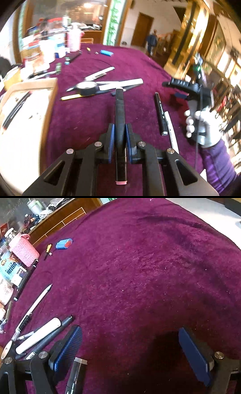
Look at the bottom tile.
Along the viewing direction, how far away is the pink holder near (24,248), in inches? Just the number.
16.5
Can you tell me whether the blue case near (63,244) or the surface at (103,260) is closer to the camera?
surface at (103,260)
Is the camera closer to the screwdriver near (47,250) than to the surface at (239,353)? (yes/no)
No
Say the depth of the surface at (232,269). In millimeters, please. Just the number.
110
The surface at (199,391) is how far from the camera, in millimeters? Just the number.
78
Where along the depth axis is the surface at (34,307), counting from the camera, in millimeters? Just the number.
264
